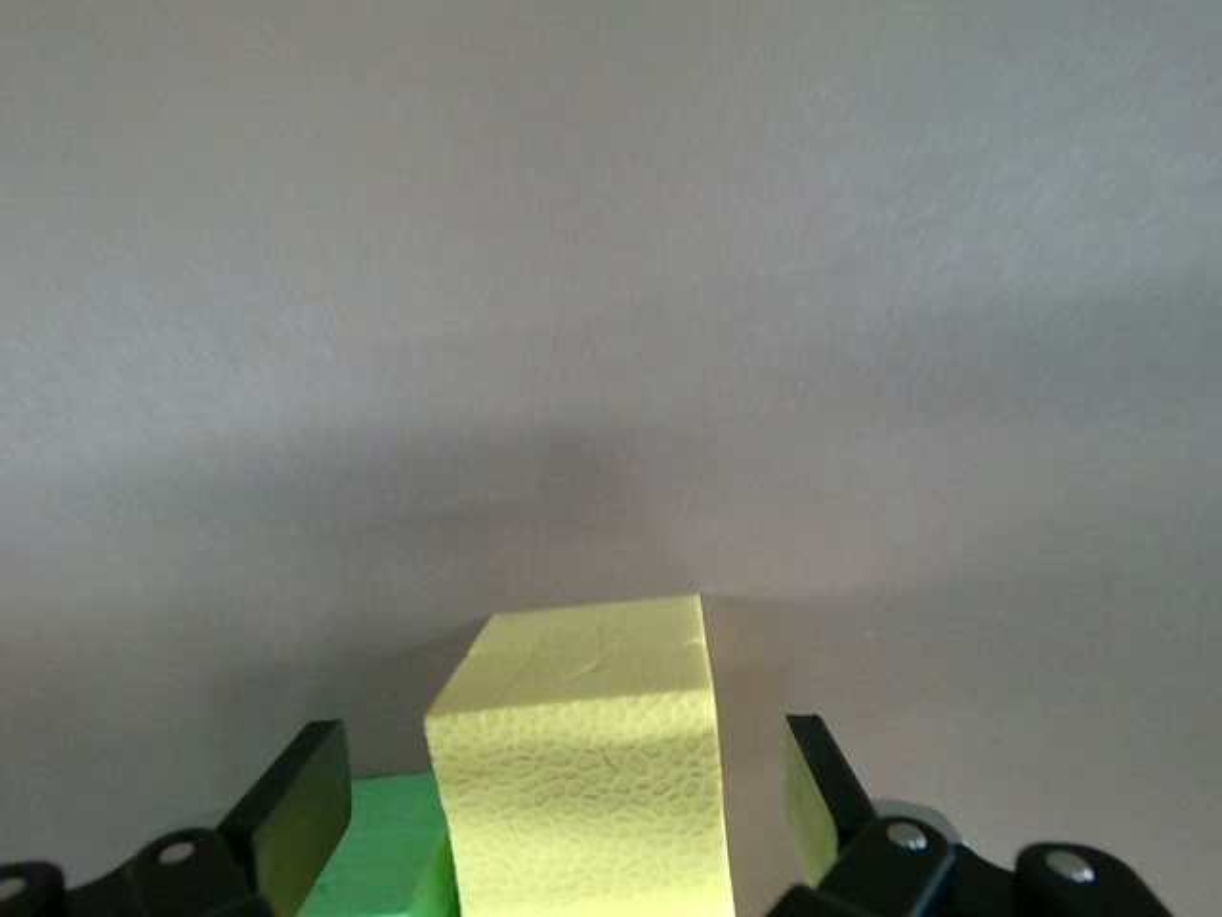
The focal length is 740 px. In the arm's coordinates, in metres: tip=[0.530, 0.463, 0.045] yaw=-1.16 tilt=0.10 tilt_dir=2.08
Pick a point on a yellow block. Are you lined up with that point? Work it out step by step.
Yellow block: at (583, 765)
Spot straight below the gripper: (566, 730)
Offset right in the picture ≈ 0.007 m
Offset up in the picture ≈ 0.003 m
Picture right, in the arm's axes = (cos(yaw), sin(yaw)) = (cos(-1.16), sin(-1.16)) = (0.399, -0.917)
Picture up, in the arm's axes = (-sin(yaw), cos(yaw)) = (0.917, 0.399)
Move = offset right × picture right + offset up × picture up = 0.007 × (0.399, -0.917) + 0.003 × (0.917, 0.399) = (0.006, -0.005) m
New position = tip + move = (0.530, 0.463) + (0.006, -0.005) = (0.536, 0.458) m
Distance to move = √(0.006² + (-0.005)²) = 0.008 m
Lined up (within 0.02 m)? 0.008 < 0.02, so yes
